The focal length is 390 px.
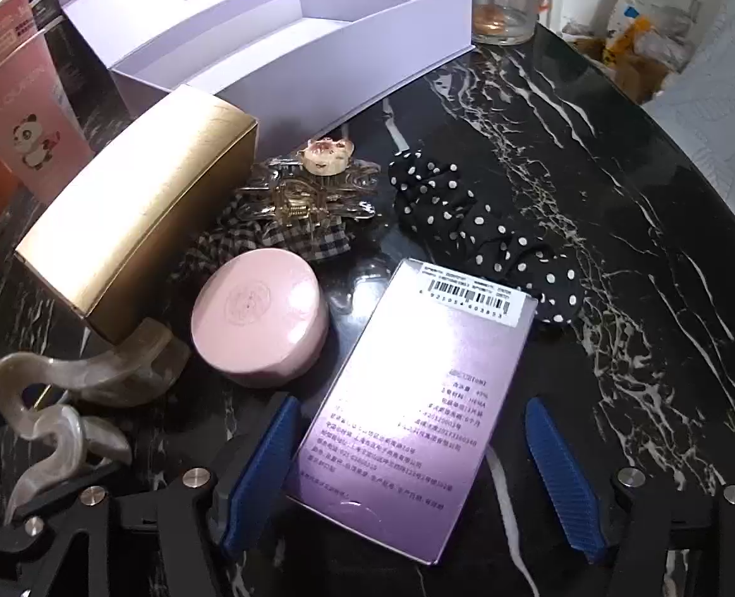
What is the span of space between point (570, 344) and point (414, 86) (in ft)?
0.644

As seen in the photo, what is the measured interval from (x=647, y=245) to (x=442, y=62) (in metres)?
0.199

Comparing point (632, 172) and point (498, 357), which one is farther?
point (632, 172)

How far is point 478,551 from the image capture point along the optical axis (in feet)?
0.320

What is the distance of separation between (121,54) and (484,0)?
1.047 ft

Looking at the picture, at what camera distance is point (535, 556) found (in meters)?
0.093

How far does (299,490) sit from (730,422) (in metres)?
0.160

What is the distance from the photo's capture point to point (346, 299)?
6.00 inches

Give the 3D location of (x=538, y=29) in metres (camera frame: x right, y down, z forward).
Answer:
(0.156, -0.262, 0.282)

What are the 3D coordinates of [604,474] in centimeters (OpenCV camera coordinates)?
(5.1, 3.9, 6.7)

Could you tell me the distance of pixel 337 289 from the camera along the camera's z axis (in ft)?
0.510

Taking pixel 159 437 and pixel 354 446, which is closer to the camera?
pixel 354 446

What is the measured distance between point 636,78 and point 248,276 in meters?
1.840

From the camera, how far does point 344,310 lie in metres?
0.150

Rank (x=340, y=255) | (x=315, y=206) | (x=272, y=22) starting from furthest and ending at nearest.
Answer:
1. (x=272, y=22)
2. (x=340, y=255)
3. (x=315, y=206)

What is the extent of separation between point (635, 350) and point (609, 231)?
59 millimetres

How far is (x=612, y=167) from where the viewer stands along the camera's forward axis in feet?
0.563

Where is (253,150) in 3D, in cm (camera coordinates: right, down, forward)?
(-5.0, -6.2, 15.1)

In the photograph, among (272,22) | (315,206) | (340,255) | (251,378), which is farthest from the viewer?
(272,22)

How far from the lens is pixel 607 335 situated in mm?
126

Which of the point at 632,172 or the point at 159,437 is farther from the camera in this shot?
the point at 632,172

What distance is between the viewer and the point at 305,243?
152mm

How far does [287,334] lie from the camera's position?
0.404 ft
